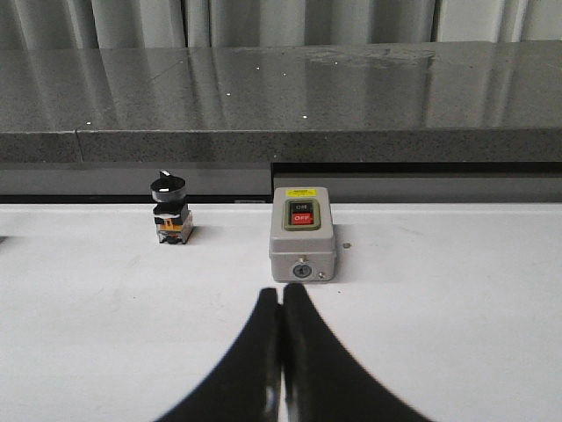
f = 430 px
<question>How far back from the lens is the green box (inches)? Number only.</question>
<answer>Not visible</answer>
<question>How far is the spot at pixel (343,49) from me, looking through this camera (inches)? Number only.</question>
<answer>36.7</answer>
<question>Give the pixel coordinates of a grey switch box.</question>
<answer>(302,233)</answer>
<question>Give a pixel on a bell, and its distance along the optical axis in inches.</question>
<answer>Can't see any bell</answer>
